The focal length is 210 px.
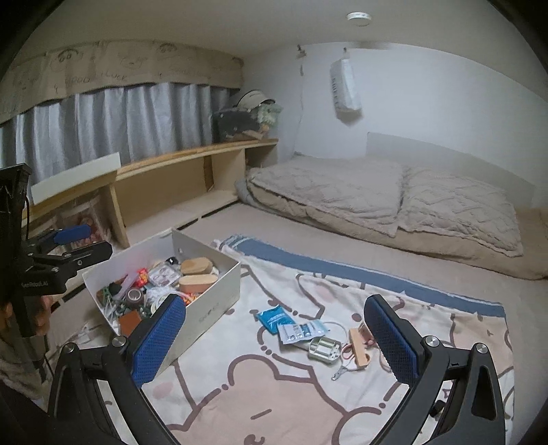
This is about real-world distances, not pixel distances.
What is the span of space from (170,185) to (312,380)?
104.5 centimetres

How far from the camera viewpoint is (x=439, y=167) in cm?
81.6

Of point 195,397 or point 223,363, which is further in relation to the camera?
point 223,363

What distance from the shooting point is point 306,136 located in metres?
1.173

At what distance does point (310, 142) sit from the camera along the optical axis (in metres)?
1.178

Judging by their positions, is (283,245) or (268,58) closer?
(283,245)

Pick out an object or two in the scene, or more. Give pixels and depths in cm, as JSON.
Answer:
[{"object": "blue packet", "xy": [275, 318], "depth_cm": 43.4}, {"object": "small metal clip", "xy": [339, 371], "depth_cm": 31.9}, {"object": "small grey-green case", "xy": [324, 347], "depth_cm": 36.1}, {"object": "wooden block", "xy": [358, 347], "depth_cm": 34.7}, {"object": "paler packet", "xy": [301, 331], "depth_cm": 38.9}, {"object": "cartoon-print blanket", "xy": [260, 386], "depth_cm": 29.7}]

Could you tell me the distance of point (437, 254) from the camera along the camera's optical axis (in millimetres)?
640

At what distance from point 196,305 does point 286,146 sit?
1173mm

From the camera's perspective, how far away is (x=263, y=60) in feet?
3.441

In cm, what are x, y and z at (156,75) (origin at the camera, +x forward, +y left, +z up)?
(69.3, 60.1, 79.7)

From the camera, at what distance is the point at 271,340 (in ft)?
1.299

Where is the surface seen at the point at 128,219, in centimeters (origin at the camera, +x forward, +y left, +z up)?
(81.2, 69.2, 7.4)

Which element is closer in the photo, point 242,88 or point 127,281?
point 127,281

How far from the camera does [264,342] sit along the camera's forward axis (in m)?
0.391

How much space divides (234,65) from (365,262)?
144.4 cm

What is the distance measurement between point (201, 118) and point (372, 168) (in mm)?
1004

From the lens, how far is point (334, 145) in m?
1.109
